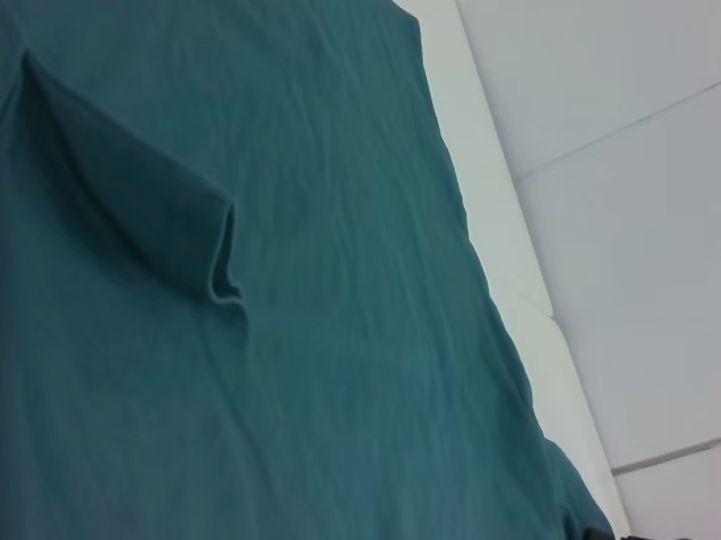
Give the depth of point [545, 451] relative to the camera. (Unit: cm) Return JSON. -> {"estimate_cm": 60.3}
What is the depth value of the shirt @ [214, 345]? (Unit: cm) Return JSON. -> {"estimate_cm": 31.8}
distance from camera to point [360, 181]? (Unit: cm) Return JSON. -> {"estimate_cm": 53.6}
